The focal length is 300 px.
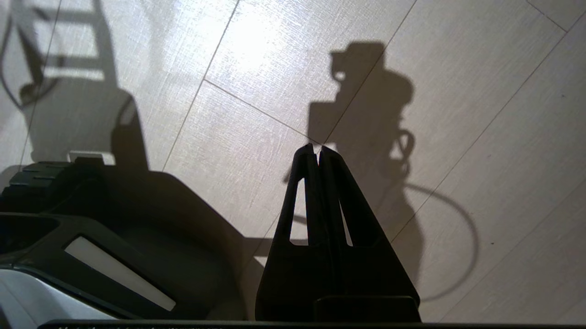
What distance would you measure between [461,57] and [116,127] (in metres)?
0.503

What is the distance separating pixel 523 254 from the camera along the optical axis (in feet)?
1.760

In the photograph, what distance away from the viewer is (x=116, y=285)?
0.272 m

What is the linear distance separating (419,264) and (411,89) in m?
0.320

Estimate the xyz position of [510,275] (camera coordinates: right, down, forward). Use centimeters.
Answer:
(41.1, 21.0, 55.6)

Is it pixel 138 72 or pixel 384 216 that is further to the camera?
pixel 384 216

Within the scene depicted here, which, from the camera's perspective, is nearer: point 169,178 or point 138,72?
point 138,72

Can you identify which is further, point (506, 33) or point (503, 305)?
point (503, 305)

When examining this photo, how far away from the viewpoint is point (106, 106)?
428mm

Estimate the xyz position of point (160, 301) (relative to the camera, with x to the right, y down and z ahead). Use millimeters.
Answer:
(-134, 137, 296)

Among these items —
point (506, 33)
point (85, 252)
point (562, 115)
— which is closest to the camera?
point (85, 252)

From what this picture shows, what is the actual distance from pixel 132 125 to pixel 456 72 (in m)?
0.471

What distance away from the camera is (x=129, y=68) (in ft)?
1.337

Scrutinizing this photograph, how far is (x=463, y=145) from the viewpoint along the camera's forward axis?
1.480 feet

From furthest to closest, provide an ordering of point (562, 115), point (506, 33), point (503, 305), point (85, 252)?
point (503, 305) → point (562, 115) → point (506, 33) → point (85, 252)

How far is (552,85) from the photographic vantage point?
41.8 centimetres

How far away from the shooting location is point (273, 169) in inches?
18.31

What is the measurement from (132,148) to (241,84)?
0.199 m

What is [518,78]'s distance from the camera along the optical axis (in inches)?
16.25

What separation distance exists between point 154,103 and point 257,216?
23.7 centimetres

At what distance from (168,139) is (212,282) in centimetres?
22.7

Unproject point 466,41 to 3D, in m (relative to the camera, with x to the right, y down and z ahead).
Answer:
(0.232, -0.166, 0.394)

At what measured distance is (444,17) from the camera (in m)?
0.382
